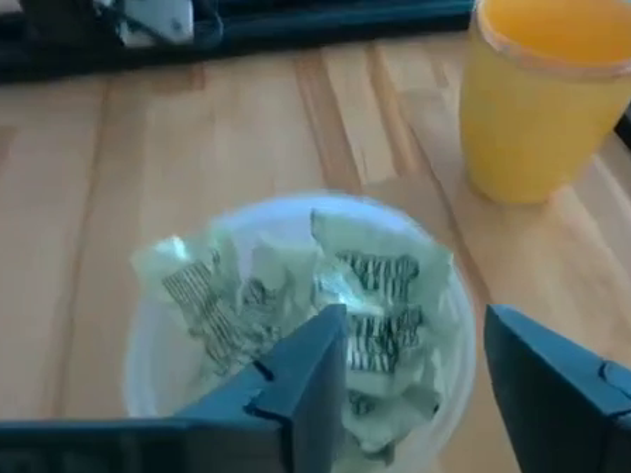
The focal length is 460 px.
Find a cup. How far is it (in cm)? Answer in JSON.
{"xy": [531, 131], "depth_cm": 22.1}
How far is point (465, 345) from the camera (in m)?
0.142
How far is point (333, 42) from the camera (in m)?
0.371
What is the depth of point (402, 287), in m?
0.152
